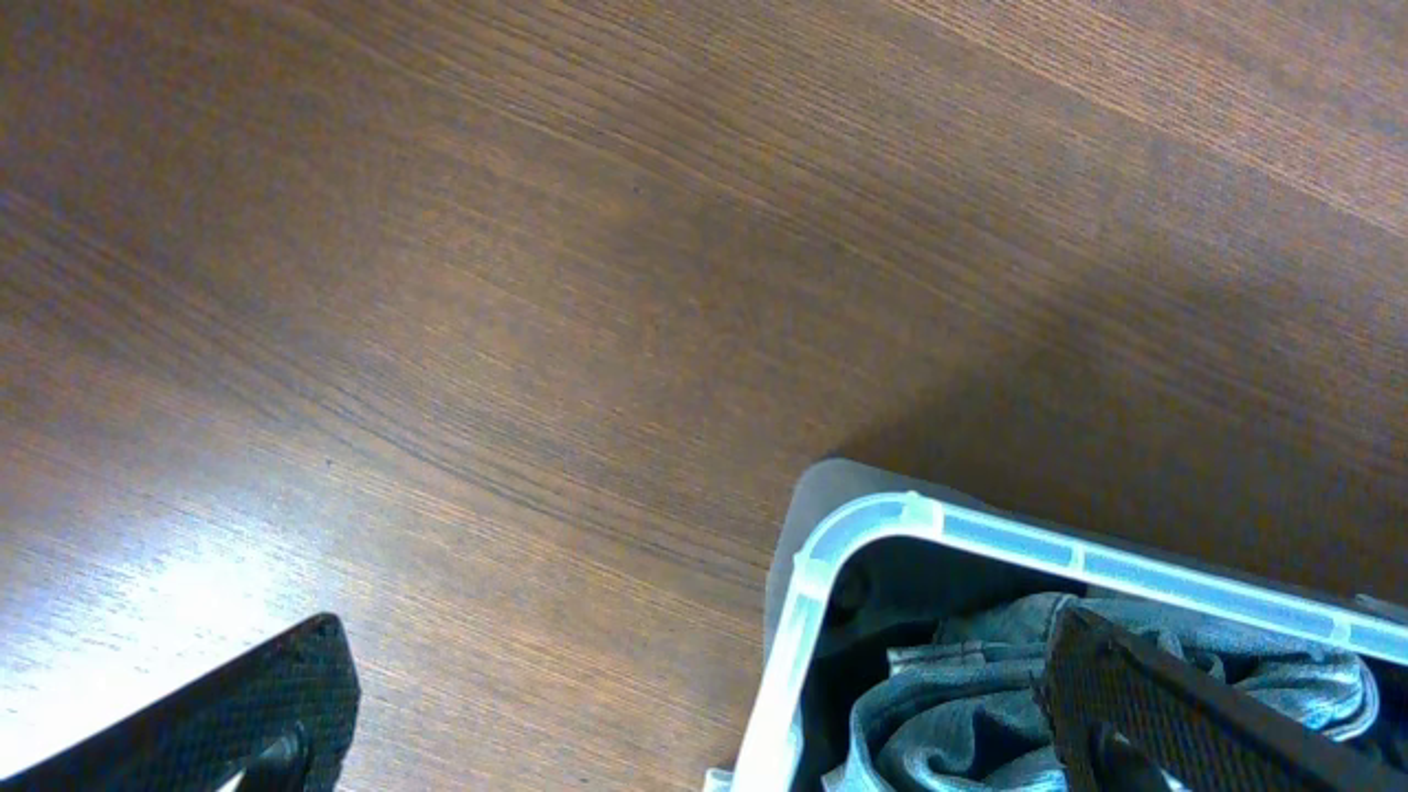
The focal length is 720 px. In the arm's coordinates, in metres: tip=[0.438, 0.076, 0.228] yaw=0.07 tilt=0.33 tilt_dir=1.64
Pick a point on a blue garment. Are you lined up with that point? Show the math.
Blue garment: pixel (951, 733)
Where the gripper would land: (705, 405)
Gap right in the image: about 0.071 m
Gap up in the image: about -0.073 m
Image right, in the arm's axes = (cos(yaw), sin(yaw)) = (cos(0.07), sin(0.07)) = (0.998, 0.070)
Image up, in the arm's axes = (-sin(yaw), cos(yaw)) = (-0.070, 0.998)
Move = gap right * image right + gap up * image up = 0.071 * (0.998, 0.070) + (-0.073) * (-0.070, 0.998) = (0.076, -0.068) m
Target = tip + move = (0.438, 0.076) + (0.076, -0.068) = (0.514, 0.008) m
Length of the move = sqrt(0.076^2 + (-0.068)^2) = 0.102 m
Lined up (within 0.02 m)? 0.102 >= 0.02, so no
